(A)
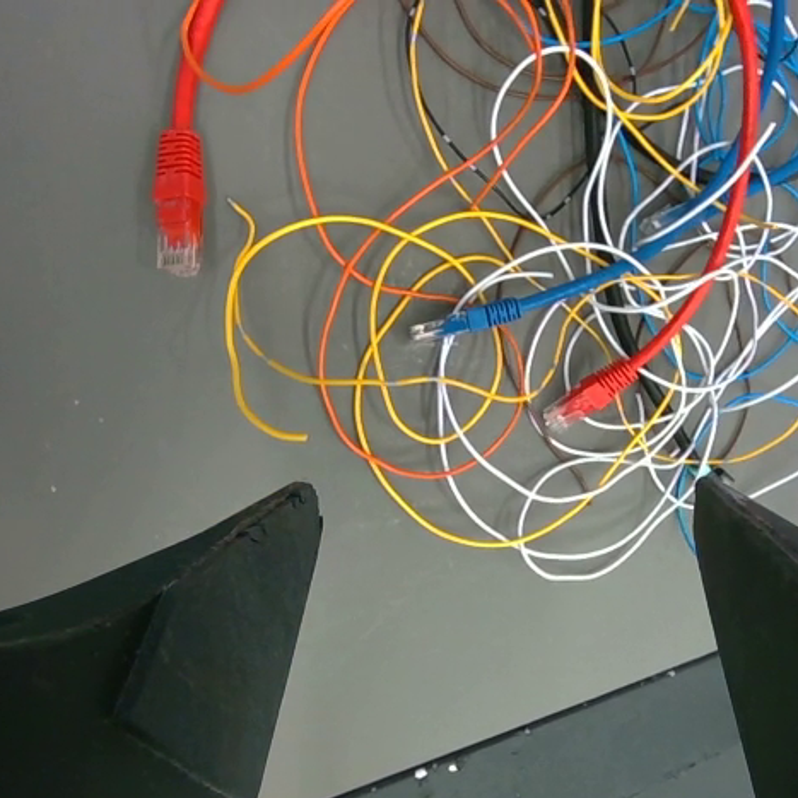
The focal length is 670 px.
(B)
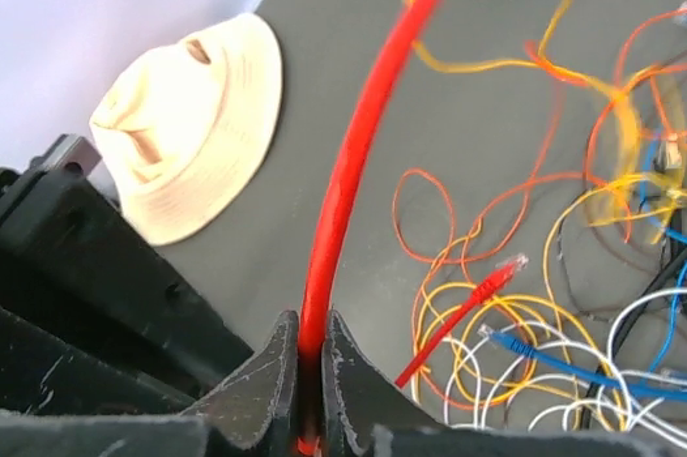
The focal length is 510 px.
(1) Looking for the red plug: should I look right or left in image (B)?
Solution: Right.
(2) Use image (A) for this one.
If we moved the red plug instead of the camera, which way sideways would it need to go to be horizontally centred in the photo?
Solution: Right.
